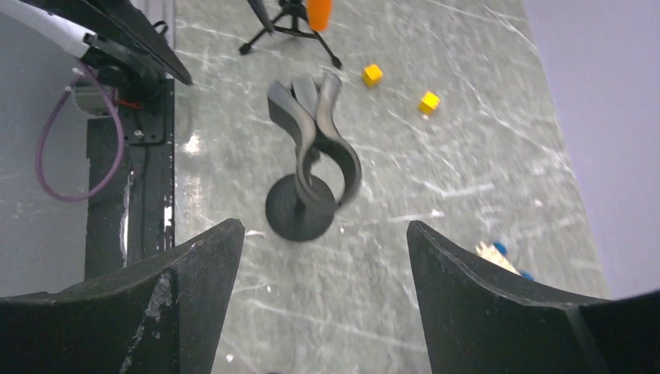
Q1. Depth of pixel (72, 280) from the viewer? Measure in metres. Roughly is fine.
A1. 0.47 m

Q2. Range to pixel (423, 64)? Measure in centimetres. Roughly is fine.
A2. 64 cm

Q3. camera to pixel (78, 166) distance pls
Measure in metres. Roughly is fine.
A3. 0.51 m

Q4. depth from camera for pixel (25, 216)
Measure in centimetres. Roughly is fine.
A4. 48 cm

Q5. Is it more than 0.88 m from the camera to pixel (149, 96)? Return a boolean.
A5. false

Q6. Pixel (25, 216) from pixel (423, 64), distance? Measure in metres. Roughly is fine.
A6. 0.69 m

